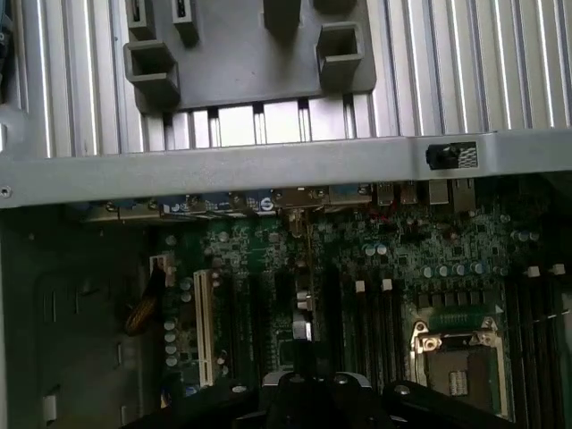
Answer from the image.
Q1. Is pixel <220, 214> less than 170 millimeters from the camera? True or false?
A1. False

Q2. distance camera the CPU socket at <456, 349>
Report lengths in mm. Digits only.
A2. 276

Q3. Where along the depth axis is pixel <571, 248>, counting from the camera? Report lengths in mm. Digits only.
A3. 268

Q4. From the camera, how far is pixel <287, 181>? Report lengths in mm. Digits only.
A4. 130

